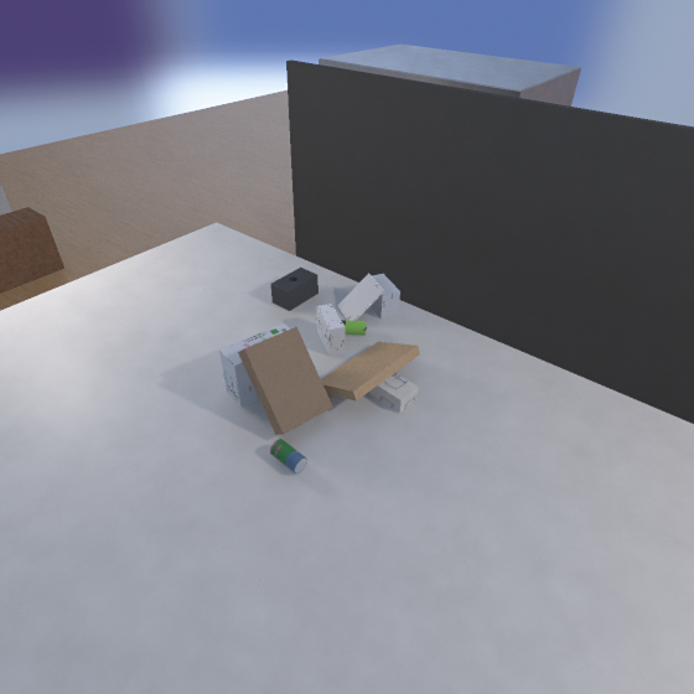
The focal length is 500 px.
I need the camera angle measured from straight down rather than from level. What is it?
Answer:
approx. 52°
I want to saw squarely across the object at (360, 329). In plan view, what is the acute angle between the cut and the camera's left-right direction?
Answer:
approx. 86°
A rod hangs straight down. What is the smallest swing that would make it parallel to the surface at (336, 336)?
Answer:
approx. 0°
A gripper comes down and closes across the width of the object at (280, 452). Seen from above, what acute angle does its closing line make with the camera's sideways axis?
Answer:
approx. 49°
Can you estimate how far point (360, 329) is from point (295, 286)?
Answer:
approx. 16.5 cm
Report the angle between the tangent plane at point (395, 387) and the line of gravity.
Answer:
approx. 89°
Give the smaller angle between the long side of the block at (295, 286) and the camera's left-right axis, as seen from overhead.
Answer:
approx. 51°
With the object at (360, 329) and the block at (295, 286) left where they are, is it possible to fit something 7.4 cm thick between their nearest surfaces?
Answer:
yes
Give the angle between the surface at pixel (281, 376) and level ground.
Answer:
approx. 47°
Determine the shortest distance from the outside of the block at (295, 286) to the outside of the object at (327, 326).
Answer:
approx. 9.0 cm
